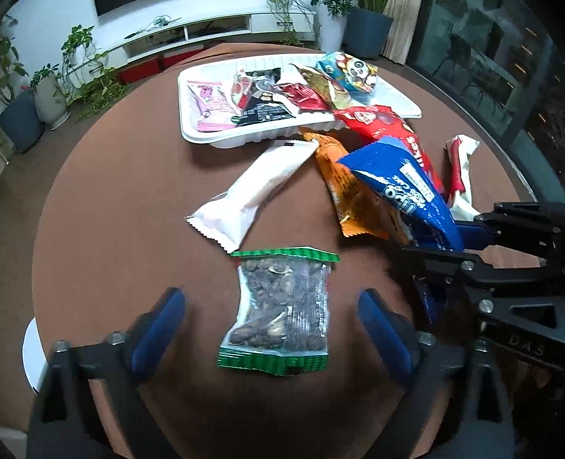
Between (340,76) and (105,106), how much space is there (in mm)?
1655

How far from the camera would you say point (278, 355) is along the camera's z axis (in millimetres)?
115

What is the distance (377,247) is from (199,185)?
0.509 feet

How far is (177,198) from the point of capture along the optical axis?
0.177 meters

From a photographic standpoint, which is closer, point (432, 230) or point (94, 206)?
point (432, 230)

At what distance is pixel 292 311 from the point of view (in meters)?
0.129

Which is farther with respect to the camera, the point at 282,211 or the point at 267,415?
the point at 282,211

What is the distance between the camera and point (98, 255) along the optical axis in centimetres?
14.6

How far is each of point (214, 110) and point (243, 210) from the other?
0.417ft

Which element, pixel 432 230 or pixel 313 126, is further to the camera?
pixel 313 126

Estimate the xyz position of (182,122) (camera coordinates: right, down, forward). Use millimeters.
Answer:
(-91, -100, 179)

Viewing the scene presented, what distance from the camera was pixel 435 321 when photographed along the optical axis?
0.117m

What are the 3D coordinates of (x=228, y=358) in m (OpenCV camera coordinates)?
(-0.031, 0.075, 0.115)

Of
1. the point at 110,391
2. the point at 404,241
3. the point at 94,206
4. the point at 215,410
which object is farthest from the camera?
the point at 94,206

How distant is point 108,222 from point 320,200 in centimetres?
19.0

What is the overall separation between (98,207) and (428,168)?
311 mm

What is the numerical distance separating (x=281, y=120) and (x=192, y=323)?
170 mm

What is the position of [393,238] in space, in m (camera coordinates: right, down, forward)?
(0.086, 0.007, 0.160)

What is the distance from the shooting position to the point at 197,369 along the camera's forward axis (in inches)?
4.59

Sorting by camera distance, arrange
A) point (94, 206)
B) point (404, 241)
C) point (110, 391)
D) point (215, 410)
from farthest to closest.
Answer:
point (94, 206) → point (404, 241) → point (215, 410) → point (110, 391)

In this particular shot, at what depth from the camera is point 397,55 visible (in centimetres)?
160.1

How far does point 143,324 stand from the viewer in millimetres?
73

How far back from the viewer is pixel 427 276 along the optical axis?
0.111 meters
